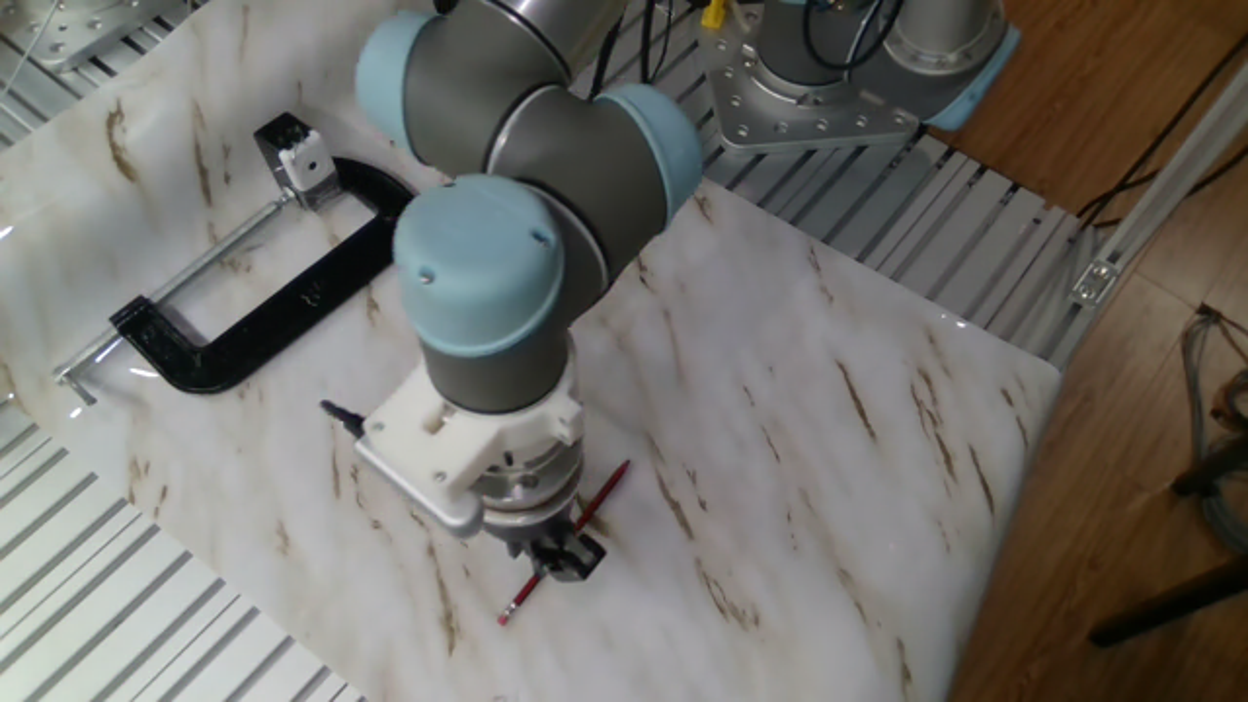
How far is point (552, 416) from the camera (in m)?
0.488
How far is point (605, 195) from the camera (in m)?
0.442
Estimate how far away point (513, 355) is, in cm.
42.0
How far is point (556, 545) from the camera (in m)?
0.619
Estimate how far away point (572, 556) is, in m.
0.634
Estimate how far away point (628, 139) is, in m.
0.457
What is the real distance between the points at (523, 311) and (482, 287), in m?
0.024
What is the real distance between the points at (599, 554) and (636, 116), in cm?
31.2
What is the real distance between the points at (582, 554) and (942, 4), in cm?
54.2
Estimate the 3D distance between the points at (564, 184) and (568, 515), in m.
0.258
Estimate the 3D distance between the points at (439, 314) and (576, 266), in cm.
7.3
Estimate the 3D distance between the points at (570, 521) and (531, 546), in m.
0.039
